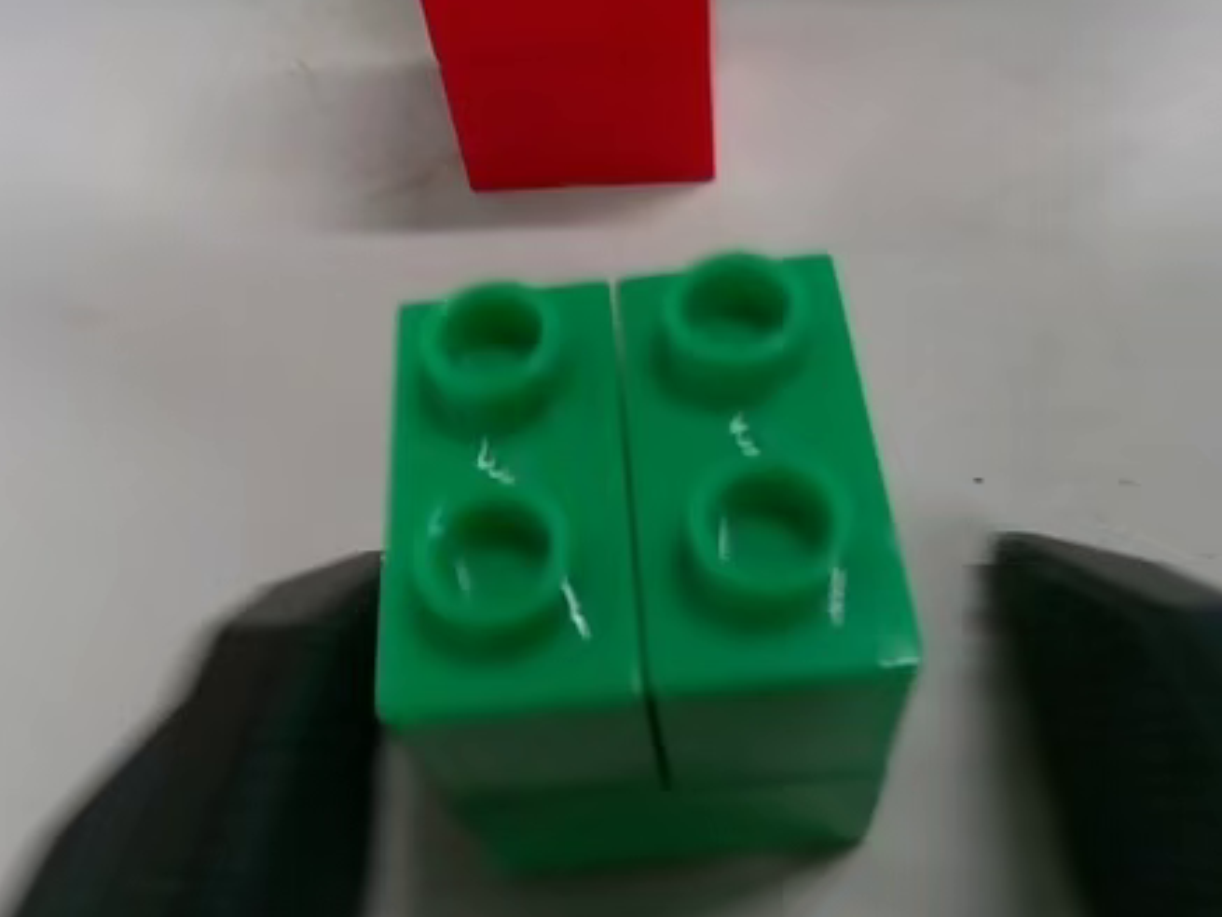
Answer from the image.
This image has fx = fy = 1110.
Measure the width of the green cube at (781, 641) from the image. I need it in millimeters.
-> 17 millimetres
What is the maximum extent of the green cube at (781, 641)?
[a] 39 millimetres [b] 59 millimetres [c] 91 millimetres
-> [a]
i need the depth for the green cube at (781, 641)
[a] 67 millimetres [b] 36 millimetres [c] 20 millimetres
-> [a]
